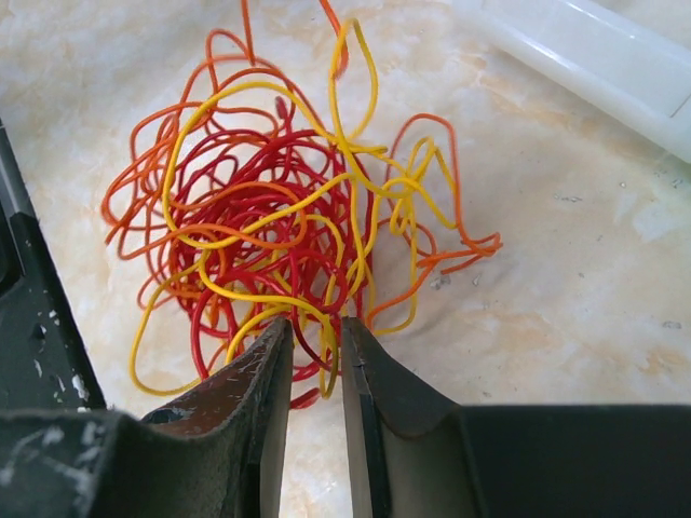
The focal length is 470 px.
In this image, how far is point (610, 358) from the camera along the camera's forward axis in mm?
176

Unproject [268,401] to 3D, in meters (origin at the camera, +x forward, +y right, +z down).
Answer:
(0.107, -0.018, 0.033)

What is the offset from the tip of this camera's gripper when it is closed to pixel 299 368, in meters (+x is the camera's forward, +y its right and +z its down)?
(0.052, -0.011, 0.026)

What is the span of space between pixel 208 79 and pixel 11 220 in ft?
0.50

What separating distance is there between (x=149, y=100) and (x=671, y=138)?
0.902ft

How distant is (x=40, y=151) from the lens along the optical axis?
303 mm

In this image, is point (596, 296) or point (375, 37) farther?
point (375, 37)

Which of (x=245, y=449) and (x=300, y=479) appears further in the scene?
(x=300, y=479)

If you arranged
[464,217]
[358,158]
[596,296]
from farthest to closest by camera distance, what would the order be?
[358,158], [464,217], [596,296]

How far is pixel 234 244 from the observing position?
17.1 centimetres

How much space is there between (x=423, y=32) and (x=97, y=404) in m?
0.26

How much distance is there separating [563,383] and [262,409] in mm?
129

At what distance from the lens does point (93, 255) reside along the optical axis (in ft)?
0.85

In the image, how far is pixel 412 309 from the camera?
201 mm

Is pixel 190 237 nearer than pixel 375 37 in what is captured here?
Yes

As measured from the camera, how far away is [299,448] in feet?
0.64

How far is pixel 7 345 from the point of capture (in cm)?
25.1

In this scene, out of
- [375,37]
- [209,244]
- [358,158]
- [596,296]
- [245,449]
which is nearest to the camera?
[245,449]

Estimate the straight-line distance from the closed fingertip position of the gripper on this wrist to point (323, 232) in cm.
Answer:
4.3

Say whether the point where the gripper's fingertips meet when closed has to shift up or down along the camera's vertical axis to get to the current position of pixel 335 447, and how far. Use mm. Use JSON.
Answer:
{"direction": "down", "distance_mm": 56}

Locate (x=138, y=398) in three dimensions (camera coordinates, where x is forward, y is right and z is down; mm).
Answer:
(222, -101, 68)

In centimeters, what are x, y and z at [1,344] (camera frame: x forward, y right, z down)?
(25.2, -19.3, 4.8)

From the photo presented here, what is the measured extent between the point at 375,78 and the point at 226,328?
0.15 m

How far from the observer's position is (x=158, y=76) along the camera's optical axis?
0.30 metres

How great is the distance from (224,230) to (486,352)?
0.11 metres

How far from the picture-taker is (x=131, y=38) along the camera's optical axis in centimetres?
31.6

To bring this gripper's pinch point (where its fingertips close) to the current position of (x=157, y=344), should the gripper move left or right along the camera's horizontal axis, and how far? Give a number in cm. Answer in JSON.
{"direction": "left", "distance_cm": 8.5}
